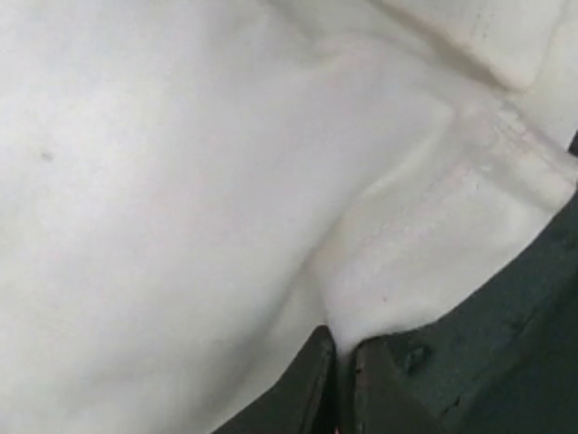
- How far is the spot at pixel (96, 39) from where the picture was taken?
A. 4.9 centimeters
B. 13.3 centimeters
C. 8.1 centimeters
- B. 13.3 centimeters
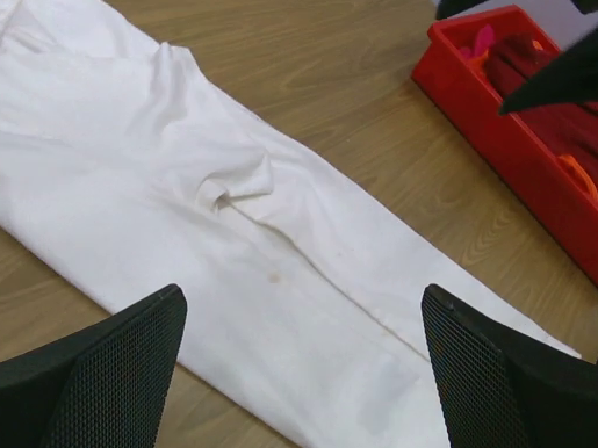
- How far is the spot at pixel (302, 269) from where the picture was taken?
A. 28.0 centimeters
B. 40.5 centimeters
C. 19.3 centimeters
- B. 40.5 centimeters
